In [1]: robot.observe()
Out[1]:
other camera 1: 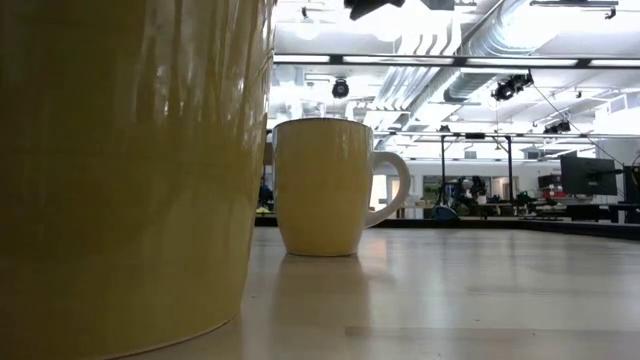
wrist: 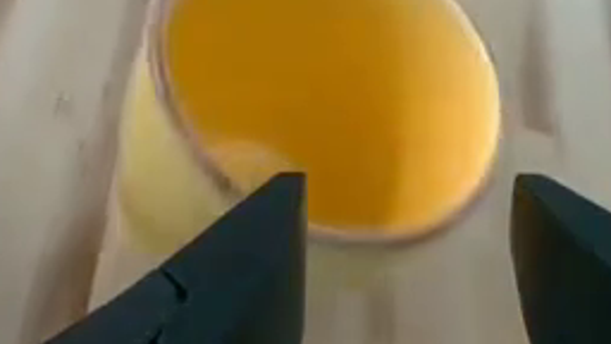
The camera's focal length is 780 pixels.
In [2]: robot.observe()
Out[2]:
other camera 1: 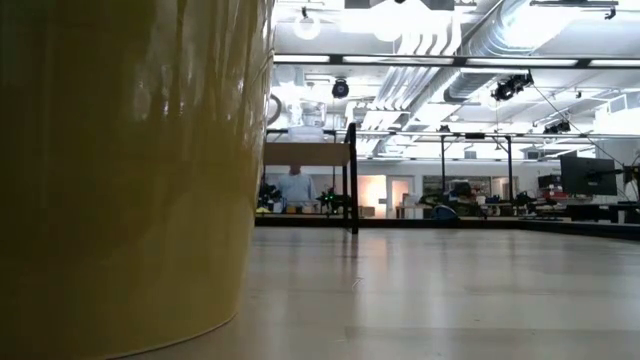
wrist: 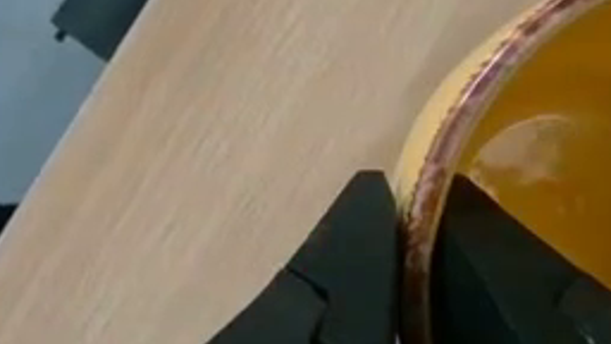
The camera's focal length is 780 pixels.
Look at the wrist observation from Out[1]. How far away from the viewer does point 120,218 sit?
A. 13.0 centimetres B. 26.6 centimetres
B
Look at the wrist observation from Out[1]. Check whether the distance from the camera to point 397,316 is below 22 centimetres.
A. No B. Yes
A
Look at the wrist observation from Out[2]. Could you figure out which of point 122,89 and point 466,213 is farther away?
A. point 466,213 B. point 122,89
B
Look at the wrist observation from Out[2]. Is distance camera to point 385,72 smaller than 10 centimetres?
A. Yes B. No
B
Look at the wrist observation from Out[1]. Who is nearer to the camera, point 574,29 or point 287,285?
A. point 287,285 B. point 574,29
A
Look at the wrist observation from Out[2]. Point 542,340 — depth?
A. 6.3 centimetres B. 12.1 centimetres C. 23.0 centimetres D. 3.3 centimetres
A
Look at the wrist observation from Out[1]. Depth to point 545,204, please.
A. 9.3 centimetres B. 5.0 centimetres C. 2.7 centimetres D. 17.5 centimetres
A
